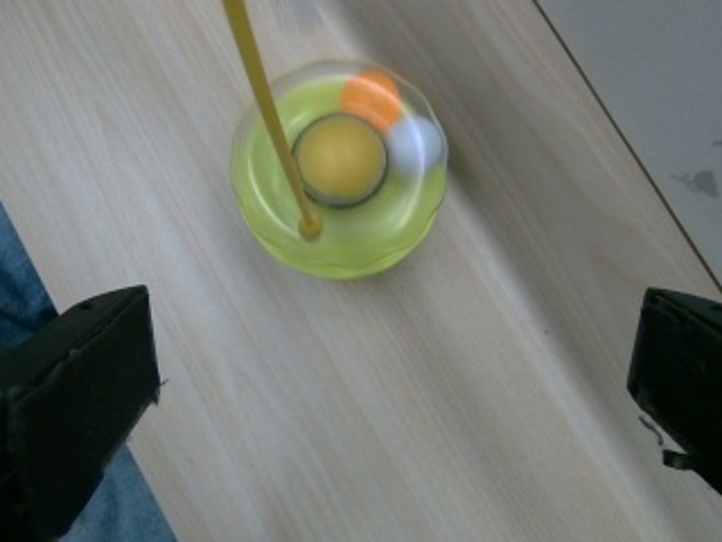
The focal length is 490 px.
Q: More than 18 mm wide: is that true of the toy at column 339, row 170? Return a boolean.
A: true
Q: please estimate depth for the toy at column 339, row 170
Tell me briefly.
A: That's 182 mm.
